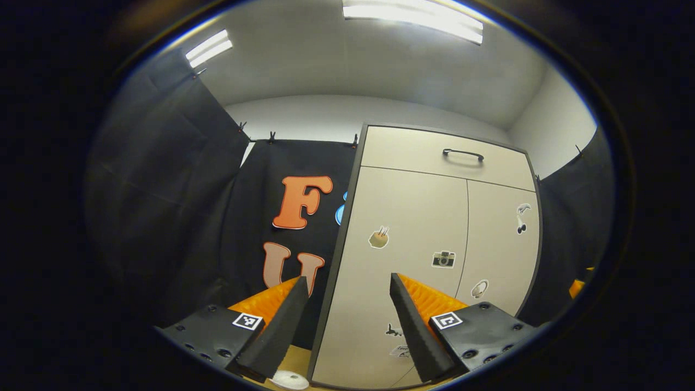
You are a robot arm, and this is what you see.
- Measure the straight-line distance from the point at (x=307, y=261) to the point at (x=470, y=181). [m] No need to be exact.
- I get 0.73 metres.
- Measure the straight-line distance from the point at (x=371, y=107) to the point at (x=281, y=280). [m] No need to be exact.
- I get 1.99 metres.
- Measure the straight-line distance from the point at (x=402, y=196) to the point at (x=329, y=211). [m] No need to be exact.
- I get 0.51 metres.
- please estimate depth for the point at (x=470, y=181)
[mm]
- Roughly 364 millimetres from the viewpoint.
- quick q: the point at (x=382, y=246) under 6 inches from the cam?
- Nope
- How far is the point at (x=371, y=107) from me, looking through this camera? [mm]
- Roughly 1733 millimetres from the viewpoint.
